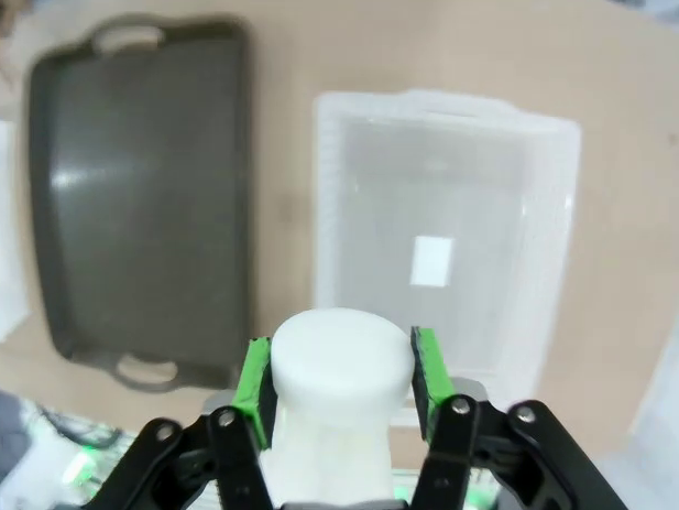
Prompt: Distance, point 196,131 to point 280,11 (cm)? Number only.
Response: 14.3

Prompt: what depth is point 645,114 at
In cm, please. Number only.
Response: 33.1

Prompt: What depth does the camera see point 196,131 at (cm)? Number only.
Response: 36.4

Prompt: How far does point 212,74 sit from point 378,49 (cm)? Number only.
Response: 15.9

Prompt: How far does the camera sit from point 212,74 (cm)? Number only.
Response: 34.8

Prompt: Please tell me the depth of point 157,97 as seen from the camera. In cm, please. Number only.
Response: 35.5

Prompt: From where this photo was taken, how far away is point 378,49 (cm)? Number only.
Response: 33.8

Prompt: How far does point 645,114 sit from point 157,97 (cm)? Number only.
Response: 52.5

